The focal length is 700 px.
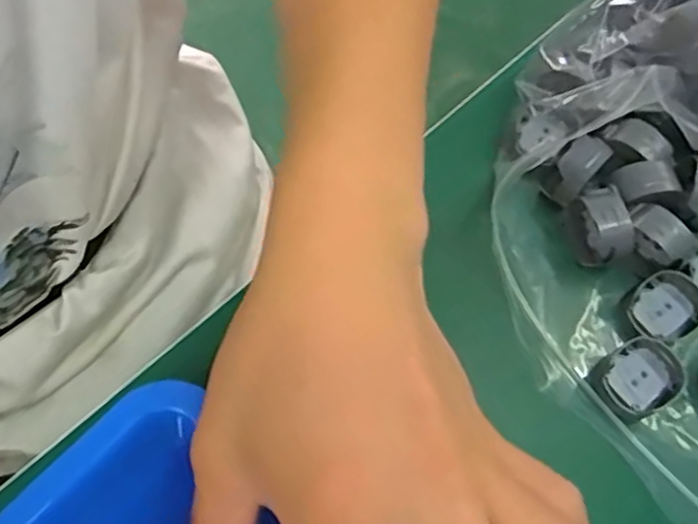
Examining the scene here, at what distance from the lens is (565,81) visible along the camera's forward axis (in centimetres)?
28.8

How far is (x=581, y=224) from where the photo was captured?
0.933ft

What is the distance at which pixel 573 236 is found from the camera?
0.936 ft

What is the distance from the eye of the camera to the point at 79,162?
25.8cm

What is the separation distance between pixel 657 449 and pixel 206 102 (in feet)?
0.987

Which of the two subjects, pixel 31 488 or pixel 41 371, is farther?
pixel 41 371

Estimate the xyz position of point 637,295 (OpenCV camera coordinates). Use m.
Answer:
(0.110, 0.013, 0.273)

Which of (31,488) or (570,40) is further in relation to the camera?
(570,40)

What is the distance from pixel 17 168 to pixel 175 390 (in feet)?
0.353

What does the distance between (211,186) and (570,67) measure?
20.3 cm

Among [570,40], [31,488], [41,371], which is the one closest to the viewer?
[31,488]

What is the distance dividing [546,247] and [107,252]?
212mm

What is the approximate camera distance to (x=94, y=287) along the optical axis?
13.18 inches

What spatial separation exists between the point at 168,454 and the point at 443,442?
9.4cm

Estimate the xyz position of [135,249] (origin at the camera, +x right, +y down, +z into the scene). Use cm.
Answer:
(-11.0, -0.6, 35.1)

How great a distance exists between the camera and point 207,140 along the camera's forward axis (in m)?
0.407

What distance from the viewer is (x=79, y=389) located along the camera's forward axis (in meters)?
0.339

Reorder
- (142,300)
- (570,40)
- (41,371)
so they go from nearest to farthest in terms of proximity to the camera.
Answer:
1. (570,40)
2. (41,371)
3. (142,300)

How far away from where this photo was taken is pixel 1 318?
0.985 ft

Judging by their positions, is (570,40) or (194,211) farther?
(194,211)

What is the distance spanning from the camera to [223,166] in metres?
0.401

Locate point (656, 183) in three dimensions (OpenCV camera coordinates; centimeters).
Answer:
(11.7, -2.9, 27.1)

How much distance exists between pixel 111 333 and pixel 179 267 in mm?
50
